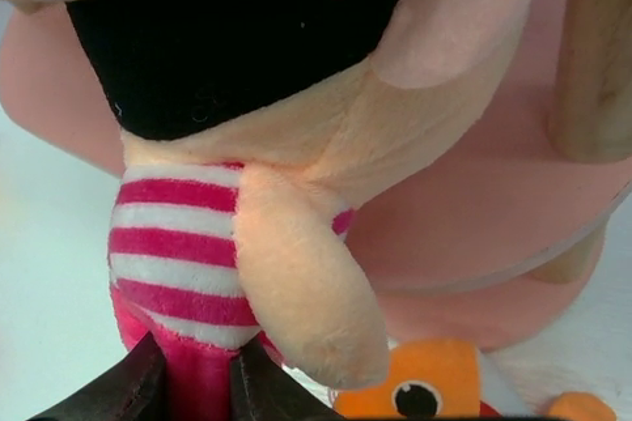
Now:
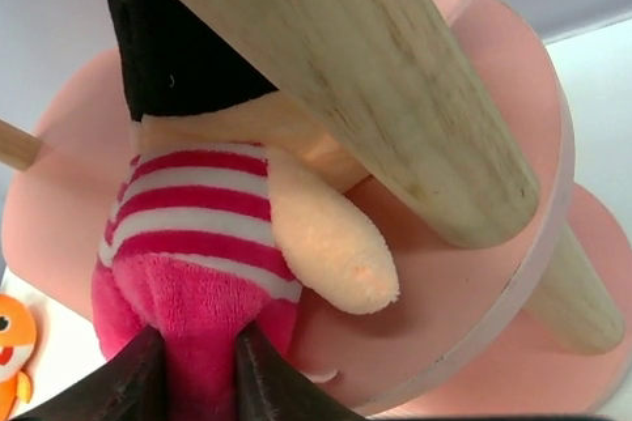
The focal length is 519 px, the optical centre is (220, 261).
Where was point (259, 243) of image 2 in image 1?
moved
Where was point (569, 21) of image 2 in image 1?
out of view
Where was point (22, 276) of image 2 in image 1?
[31, 129]
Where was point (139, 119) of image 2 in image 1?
moved
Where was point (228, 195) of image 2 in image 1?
moved
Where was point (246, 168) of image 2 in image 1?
moved
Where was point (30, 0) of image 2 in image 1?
out of view
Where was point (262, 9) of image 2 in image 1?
moved
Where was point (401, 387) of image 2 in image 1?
[500, 269]
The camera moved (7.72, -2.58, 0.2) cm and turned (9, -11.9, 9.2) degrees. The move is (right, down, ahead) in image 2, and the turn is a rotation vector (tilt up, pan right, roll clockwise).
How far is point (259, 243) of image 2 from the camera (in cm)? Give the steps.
Match in image 1: it moved, so can't triangulate
Depth by eye ≈ 13.6 cm
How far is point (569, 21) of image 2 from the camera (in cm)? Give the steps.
Match in image 1: out of view, so can't triangulate
Depth by eye ≈ 33.8 cm
